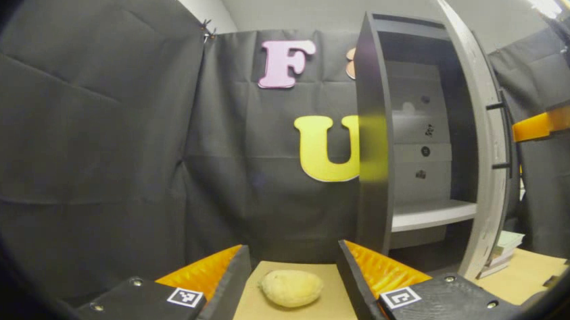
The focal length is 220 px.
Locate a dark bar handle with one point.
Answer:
(508,136)

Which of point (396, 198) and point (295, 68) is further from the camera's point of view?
point (295, 68)

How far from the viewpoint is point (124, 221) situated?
1.833ft

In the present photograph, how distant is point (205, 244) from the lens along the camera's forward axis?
2.997 ft

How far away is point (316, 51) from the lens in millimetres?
1006

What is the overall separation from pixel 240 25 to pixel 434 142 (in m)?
3.009

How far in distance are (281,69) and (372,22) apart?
0.594 metres

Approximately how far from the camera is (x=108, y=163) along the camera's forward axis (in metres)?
0.524

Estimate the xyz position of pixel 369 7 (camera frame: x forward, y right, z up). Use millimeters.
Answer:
(1907, 1062, 2141)

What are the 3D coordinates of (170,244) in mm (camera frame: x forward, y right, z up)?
(750, -477, -412)

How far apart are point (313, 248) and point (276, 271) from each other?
0.298 metres

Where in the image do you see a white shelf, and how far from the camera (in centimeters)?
[433,215], 47.0 centimeters

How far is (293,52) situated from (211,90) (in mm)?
490

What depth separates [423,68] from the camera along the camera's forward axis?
2.274ft

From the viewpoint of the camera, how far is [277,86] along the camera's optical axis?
96.4 cm

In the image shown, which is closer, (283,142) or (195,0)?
(283,142)

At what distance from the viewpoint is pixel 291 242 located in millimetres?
887

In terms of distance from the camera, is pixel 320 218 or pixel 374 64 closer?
pixel 374 64

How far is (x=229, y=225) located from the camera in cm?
91.6

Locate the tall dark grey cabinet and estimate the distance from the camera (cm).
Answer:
(372, 135), 56.9 cm
